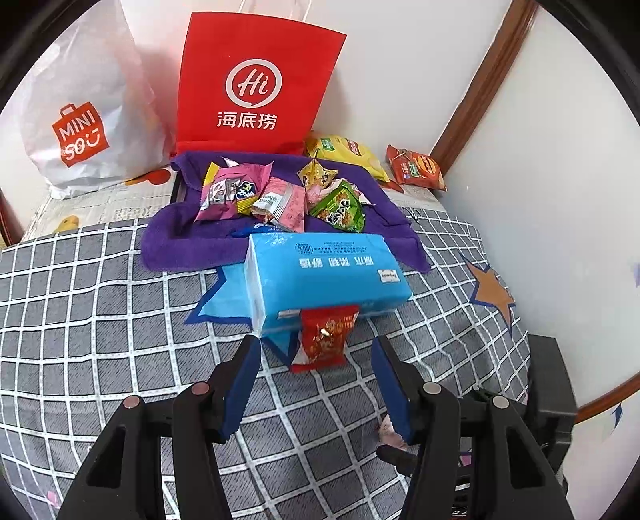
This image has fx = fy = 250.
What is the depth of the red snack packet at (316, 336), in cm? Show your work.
True size ~ 4.1 cm
Opposite edges: (300, 333), (346, 343)
Size in pixels = sqrt((346 - 300)**2 + (343 - 333)**2) = 47 px
Distance from the camera = focal length * true size / size in pixels = 250 * 4.1 / 47 = 21.8 cm
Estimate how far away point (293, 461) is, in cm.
16.1
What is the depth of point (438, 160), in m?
0.624
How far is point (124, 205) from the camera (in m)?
0.259
